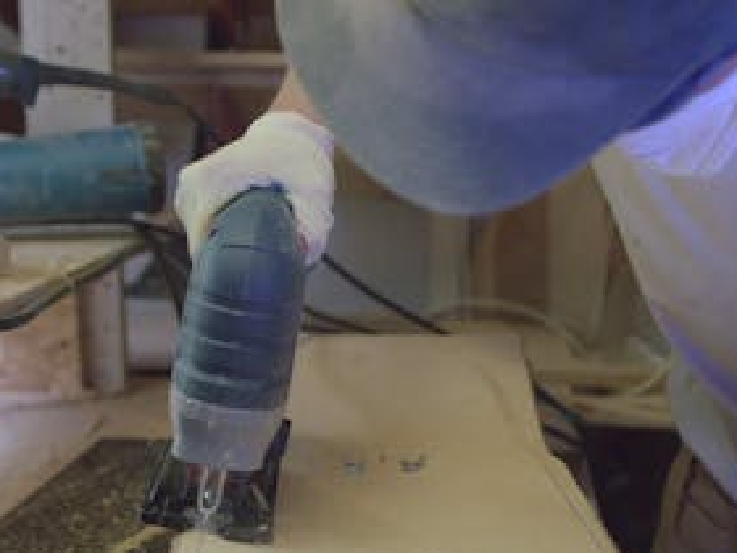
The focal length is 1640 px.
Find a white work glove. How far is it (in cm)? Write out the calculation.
Pixel: (264, 167)
Opposite edges: (175, 196), (332, 164)
Size in the image = sqrt((332 - 175)^2 + (196 - 164)^2) = 160 px
Real size: about 9.7 cm
Distance from the camera = focal length * real size / size in the image = 1640 * 9.7 / 160 = 99.4 cm
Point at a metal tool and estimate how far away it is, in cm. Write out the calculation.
Pixel: (232, 372)
Opposite edges: (209, 530), (264, 190)
Size in the image = sqrt((264 - 209)^2 + (530 - 190)^2) = 344 px
Real size: about 18.6 cm
Distance from the camera = focal length * real size / size in the image = 1640 * 18.6 / 344 = 88.7 cm
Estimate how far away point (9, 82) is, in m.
1.23
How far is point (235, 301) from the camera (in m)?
0.87
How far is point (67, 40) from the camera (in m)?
1.31
